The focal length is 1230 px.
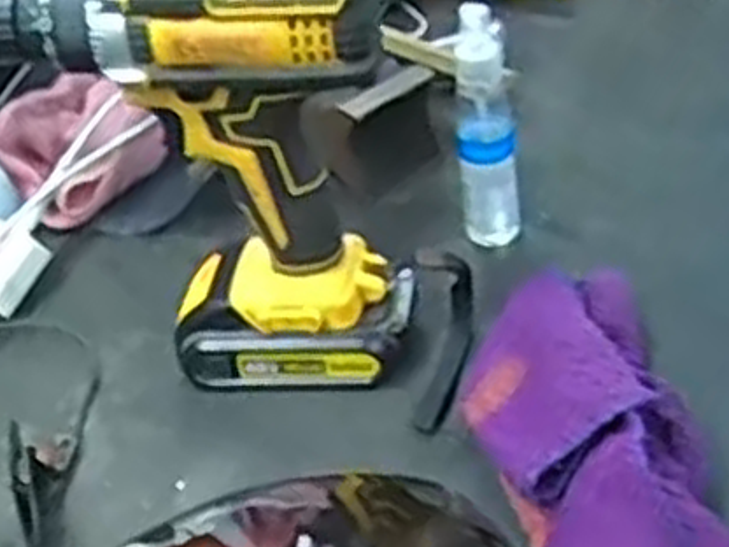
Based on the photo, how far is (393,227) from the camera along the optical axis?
2.457ft

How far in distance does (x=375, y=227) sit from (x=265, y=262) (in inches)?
6.99

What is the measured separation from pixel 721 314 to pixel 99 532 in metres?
0.305

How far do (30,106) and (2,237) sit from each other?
0.332 ft

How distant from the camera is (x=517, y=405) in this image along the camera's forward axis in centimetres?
51.4

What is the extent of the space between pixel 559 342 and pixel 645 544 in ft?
0.354

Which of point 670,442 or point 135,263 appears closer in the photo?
point 670,442

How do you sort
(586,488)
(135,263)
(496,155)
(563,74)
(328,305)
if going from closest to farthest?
(586,488), (328,305), (496,155), (135,263), (563,74)

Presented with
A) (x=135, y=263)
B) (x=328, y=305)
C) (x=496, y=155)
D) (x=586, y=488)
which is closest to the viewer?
(x=586, y=488)

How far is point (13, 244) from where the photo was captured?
65.8 cm

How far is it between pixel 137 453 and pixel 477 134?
23.3 cm

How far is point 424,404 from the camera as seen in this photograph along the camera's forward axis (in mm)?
568

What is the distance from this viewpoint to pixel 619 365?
1.666 feet

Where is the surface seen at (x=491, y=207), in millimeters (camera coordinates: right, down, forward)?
(68, -35, 651)

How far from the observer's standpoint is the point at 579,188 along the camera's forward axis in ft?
2.245

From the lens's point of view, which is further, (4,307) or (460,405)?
(4,307)

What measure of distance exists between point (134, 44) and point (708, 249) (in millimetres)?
316

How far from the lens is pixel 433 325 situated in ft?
2.018

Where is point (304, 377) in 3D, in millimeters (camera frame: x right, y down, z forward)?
(-28, 50, 589)

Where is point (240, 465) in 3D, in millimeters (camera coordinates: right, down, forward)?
(-55, 87, 558)

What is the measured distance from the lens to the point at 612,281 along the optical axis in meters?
0.585

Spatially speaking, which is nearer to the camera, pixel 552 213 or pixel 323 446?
pixel 323 446

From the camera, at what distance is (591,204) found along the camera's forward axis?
2.224 ft
